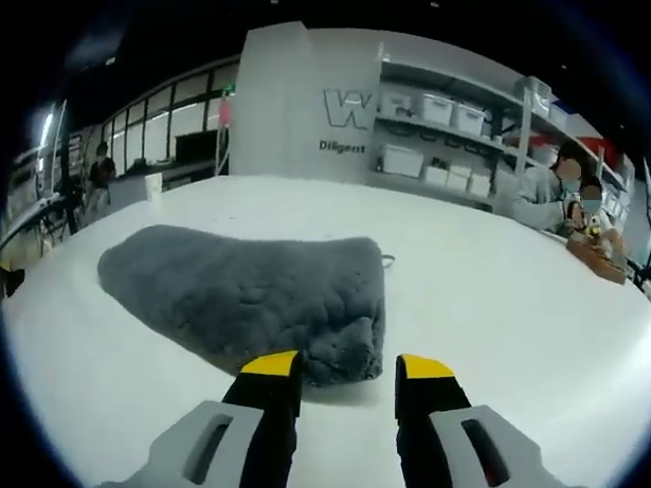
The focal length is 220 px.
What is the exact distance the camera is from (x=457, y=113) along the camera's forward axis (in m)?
1.430

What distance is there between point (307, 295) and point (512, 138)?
3016 mm

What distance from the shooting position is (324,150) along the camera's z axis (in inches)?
94.66

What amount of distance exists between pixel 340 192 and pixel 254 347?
659 millimetres

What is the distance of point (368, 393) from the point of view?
0.129 m

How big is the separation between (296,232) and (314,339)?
0.876ft

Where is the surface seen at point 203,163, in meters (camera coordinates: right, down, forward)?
(-1.424, -0.939, 2.210)

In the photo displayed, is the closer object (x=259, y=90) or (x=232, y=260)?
(x=232, y=260)

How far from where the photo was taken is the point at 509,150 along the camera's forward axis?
1441 millimetres

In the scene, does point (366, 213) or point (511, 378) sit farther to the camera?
point (366, 213)

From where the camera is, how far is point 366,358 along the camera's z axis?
121 mm

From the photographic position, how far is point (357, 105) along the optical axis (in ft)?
6.981

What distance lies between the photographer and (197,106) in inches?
109.81

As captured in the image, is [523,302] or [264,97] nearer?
[523,302]

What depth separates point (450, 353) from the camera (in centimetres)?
15.9

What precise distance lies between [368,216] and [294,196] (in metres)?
0.240

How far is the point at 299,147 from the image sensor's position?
2.426 meters

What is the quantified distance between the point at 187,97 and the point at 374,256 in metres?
4.372

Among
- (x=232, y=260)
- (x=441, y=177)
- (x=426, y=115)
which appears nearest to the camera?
(x=232, y=260)

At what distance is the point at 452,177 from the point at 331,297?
7.419 ft

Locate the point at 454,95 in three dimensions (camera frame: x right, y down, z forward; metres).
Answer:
(1.409, -1.710, 1.806)

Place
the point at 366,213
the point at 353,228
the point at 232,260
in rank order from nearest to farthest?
the point at 232,260 < the point at 353,228 < the point at 366,213

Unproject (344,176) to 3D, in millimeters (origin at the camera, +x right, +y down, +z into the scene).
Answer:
(210, -773, 2470)
